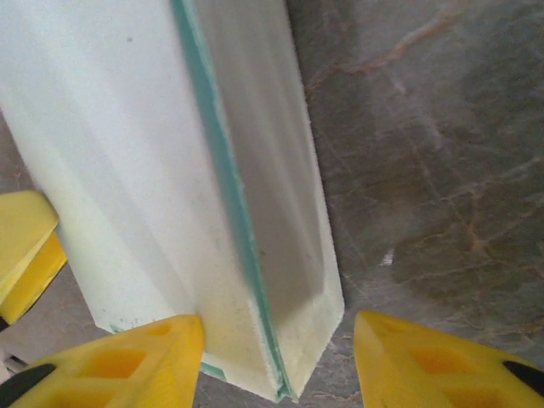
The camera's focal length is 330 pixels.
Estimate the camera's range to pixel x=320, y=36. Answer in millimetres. 88 mm
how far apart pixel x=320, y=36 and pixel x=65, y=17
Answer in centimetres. 6 cm
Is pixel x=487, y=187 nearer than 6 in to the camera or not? yes
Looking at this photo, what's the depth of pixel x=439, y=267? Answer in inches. 4 in
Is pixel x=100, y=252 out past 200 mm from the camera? no
